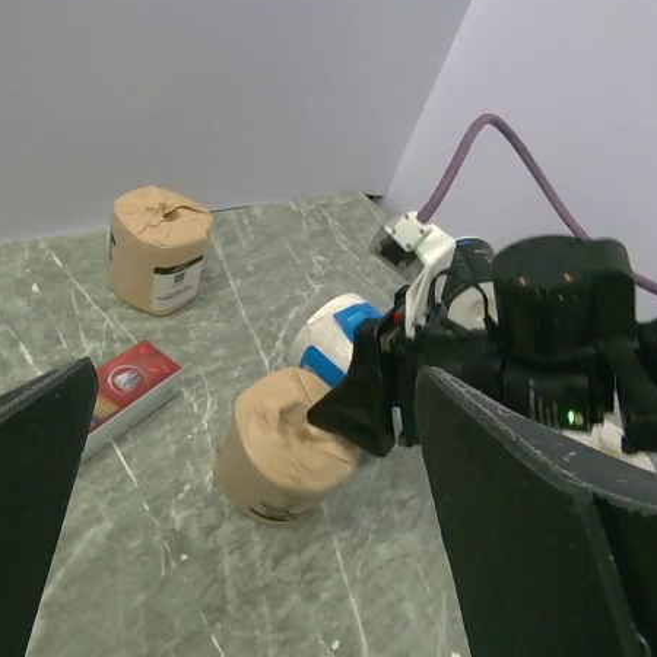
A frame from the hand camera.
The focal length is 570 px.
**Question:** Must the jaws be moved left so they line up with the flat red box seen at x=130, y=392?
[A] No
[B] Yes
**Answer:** B

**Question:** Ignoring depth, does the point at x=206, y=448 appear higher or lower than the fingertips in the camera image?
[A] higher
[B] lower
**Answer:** B

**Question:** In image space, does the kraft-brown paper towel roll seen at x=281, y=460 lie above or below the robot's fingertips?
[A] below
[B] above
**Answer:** A

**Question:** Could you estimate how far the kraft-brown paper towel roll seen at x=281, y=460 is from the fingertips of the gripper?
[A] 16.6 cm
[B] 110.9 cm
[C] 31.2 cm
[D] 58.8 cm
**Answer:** C

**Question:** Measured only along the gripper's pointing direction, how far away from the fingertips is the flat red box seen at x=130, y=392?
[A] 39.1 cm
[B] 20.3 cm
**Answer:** B

